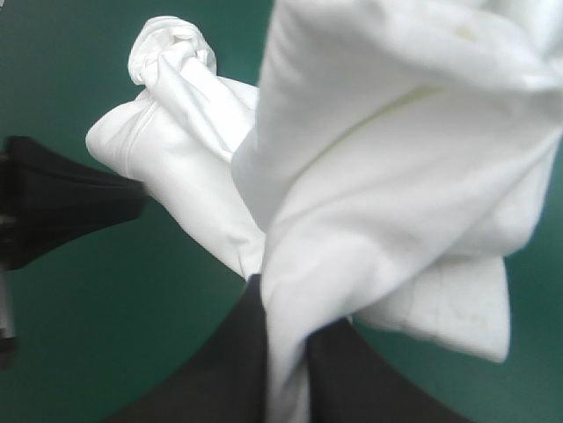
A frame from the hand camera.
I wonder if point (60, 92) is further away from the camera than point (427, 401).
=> yes
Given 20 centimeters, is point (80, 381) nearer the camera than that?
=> no
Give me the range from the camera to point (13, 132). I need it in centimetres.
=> 57.6
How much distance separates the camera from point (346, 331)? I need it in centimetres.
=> 8.8
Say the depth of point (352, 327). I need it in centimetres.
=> 9.0
